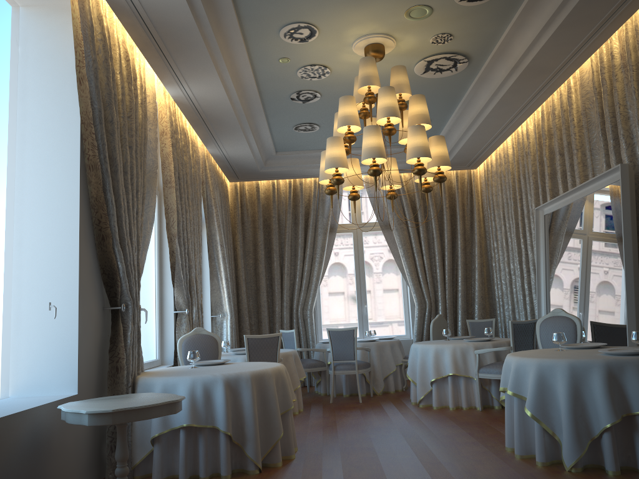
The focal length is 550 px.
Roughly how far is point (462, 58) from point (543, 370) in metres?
3.95

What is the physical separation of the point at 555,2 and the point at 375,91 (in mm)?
1950

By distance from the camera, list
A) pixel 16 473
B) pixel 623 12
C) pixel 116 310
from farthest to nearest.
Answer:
pixel 623 12 → pixel 116 310 → pixel 16 473

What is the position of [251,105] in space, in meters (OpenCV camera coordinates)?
(-0.95, -1.88, 7.77)

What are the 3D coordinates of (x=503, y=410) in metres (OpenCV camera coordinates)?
(2.31, 2.14, 6.94)

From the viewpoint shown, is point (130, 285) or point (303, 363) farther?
point (303, 363)

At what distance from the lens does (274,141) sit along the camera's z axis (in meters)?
9.52

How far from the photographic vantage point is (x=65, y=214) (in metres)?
4.52

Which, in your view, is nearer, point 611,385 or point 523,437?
point 611,385

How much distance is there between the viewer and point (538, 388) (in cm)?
447

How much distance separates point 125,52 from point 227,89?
1515mm

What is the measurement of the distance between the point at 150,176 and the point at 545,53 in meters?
4.62

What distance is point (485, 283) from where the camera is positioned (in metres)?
11.0

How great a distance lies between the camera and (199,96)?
270 inches

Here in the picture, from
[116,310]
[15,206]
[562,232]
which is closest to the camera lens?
[15,206]

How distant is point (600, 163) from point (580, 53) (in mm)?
1306

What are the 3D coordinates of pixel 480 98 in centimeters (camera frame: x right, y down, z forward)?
(229, -201, 785)

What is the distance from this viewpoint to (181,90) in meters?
6.66

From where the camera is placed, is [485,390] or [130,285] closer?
[130,285]

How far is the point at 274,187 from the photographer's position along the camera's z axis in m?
11.1

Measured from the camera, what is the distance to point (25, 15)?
477cm

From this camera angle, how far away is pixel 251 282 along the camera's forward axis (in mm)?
11009

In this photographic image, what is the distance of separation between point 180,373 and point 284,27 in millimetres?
3665
